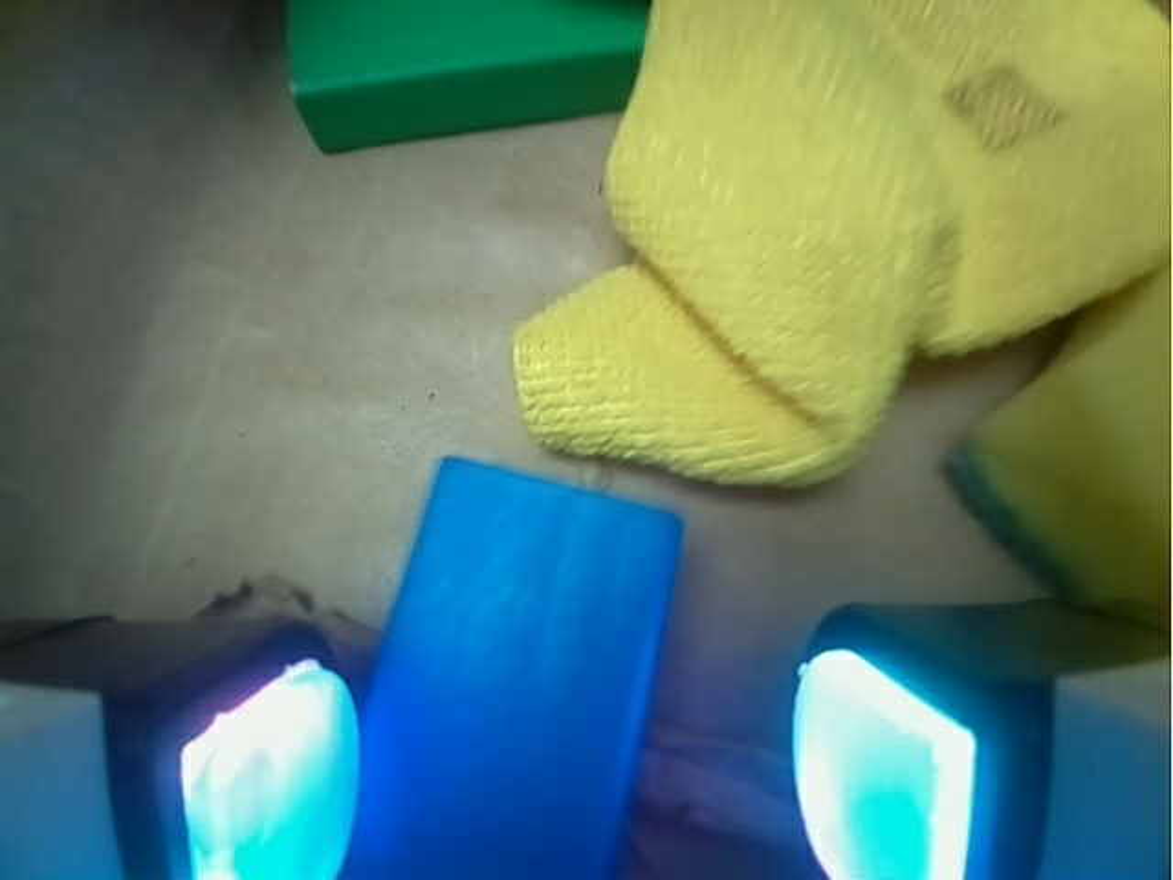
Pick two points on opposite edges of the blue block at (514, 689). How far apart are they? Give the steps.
Physical size: about 2.9 cm
Opposite edges: (378, 662), (646, 715)
Size in the image = sqrt((646 - 378)^2 + (715 - 662)^2) = 273 px
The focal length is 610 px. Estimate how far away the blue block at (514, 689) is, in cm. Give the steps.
Distance from the camera = focal length * physical size / size in the image = 610 * 2.9 / 273 = 6.5 cm
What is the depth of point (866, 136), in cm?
7.1
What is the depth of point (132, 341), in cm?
9.3
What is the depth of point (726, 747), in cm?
7.7
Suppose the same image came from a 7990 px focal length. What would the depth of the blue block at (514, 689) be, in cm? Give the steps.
Distance from the camera = focal length * physical size / size in the image = 7990 * 2.9 / 273 = 84.9 cm
